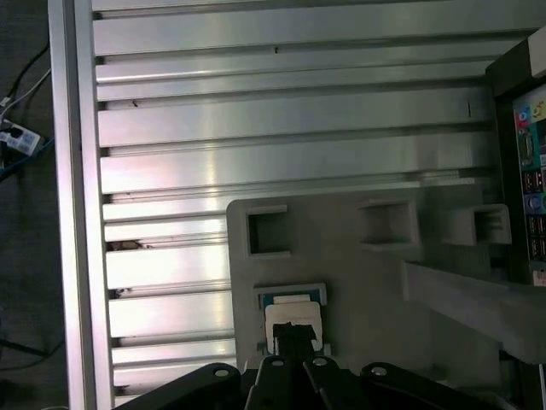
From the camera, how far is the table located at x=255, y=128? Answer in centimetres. ~28.7 cm
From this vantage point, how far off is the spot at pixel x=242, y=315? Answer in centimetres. ~27.3 cm
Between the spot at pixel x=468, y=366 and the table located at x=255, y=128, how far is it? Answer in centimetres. ~26.7 cm
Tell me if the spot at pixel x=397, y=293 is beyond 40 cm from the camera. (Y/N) N
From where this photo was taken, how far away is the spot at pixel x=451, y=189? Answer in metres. ~0.283 m
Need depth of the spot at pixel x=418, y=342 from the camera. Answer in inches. ~10.9 in
